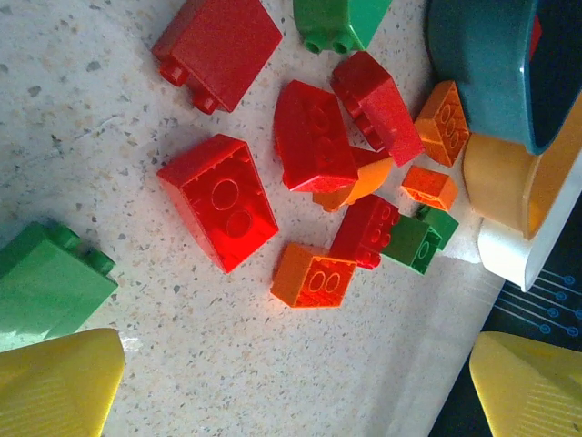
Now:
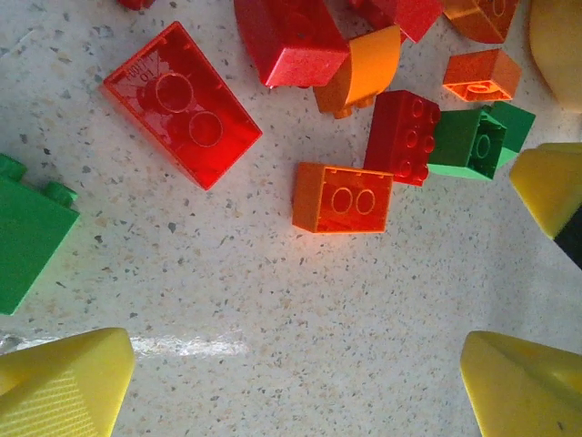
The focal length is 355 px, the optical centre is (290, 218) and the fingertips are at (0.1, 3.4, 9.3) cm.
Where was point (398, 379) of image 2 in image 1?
[311, 418]
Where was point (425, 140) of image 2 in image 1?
[384, 237]
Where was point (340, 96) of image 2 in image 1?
[337, 199]
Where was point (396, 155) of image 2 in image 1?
[362, 246]
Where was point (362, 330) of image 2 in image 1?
[296, 377]
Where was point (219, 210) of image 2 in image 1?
[217, 276]
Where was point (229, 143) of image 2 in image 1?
[253, 236]
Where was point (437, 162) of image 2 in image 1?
[388, 253]
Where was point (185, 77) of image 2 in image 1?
[235, 183]
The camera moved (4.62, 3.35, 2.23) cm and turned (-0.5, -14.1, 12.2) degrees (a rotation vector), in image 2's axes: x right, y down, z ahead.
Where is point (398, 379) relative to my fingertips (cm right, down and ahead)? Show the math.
Same point in image 1: (311, 418)
Lens distortion: small
Without the rotation = (311, 418) rotated by (0.5, 14.1, -12.2) degrees = (446, 407)
Disparity in x = 446 - 398 = 48 px
Pixels from centre = 446 - 290 = 156 px
Depth = (focal length * move right - pixels from centre * move ahead) / disparity = (355 * 4.62 - 156 * 2.23) / 48 = (1640.1 - 347.88) / 48 = 1292.22 / 48 = 26.9 cm
Right of the camera = (x - centre x) * depth / focal length = (398 - 290) * 26.9 / 355 = 8.2 cm
Down from the camera = (y - centre y) * depth / focal length = (379 - 218) * 26.9 / 355 = 12.2 cm
From the fingertips = (right, down, depth) - fingertips = (8.2, 12.2, 26.9) - (0.1, 3.4, 9.3) = (8.1, 8.8, 17.6) cm
Between the fingers? no
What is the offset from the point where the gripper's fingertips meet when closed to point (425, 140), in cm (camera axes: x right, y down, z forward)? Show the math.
Same point in image 1: (384, 237)
Lens distortion: small
Without the rotation = (384, 237) rotated by (0.5, 14.1, -12.2) degrees = (487, 203)
Disparity in y = 203 - 140 = 63 px
Pixels from centre = 203 - 218 = -15 px
Depth = (focal length * move down - pixels from centre * move ahead) / disparity = (355 * 3.35 - (-15) * 2.23) / 63 = (1189.25 - (-33.45)) / 63 = 1222.7 / 63 = 19.4 cm
Right of the camera = (x - centre x) * depth / focal length = (425 - 290) * 19.4 / 355 = 7.4 cm
Down from the camera = (y - centre y) * depth / focal length = (140 - 218) * 19.4 / 355 = -4.3 cm
From the fingertips = (right, down, depth) - fingertips = (7.4, -4.3, 19.4) - (0.1, 3.4, 9.3) = (7.3, -7.7, 10.1) cm
Between the fingers? no
